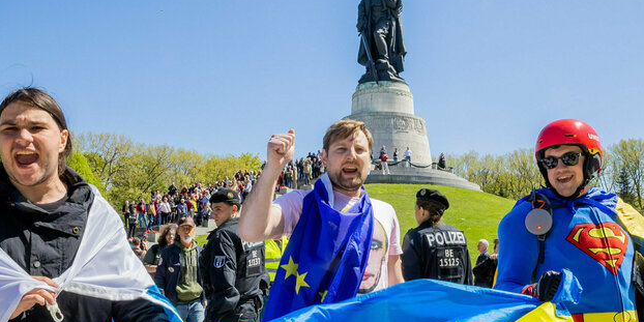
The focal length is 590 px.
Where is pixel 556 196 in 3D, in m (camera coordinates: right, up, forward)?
(1.40, -0.21, 3.52)

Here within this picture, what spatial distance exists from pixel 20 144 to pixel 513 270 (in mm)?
2583

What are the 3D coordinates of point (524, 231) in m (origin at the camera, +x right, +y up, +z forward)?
(1.16, -0.40, 3.38)

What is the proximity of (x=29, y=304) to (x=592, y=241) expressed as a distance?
2781 mm

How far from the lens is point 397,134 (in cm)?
3611

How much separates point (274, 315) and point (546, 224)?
1.56 m

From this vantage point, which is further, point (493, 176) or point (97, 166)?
point (493, 176)

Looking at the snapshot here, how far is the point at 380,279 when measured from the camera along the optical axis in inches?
129

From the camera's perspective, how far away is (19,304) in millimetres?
2220

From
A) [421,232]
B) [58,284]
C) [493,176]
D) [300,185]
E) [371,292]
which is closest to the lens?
[58,284]

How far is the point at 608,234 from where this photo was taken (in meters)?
3.30

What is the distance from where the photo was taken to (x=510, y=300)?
291 cm

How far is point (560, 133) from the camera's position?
3.47m

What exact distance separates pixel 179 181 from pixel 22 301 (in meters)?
69.4

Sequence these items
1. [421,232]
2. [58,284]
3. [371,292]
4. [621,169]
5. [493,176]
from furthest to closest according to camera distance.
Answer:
[493,176], [621,169], [421,232], [371,292], [58,284]

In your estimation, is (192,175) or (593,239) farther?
(192,175)

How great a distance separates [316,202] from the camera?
314 centimetres

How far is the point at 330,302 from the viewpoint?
9.44 ft

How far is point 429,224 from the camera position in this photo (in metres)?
6.58

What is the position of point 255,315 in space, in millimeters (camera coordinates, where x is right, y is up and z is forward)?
(-690, -1598, 6142)

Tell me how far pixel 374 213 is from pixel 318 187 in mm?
392

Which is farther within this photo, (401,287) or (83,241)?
(401,287)

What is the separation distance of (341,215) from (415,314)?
606 millimetres
